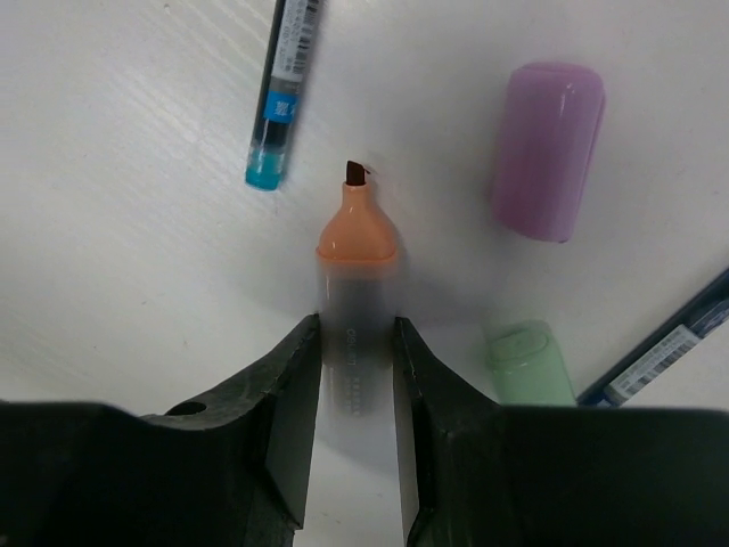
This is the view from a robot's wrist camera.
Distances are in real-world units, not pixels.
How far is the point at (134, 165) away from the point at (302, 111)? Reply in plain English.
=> The estimated distance from the point at (302, 111) to the point at (134, 165) is 5.2 centimetres.
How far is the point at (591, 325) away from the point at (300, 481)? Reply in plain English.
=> The estimated distance from the point at (300, 481) to the point at (591, 325) is 10.2 centimetres.
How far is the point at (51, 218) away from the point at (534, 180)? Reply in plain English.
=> The estimated distance from the point at (534, 180) to the point at (51, 218) is 14.2 centimetres.
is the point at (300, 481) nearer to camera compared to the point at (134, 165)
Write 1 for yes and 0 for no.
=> 1
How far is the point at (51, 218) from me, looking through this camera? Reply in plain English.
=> The camera is separated from the point at (51, 218) by 13.7 centimetres.
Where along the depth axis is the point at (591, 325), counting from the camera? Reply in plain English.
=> The distance between the lens and the point at (591, 325) is 14.5 centimetres.
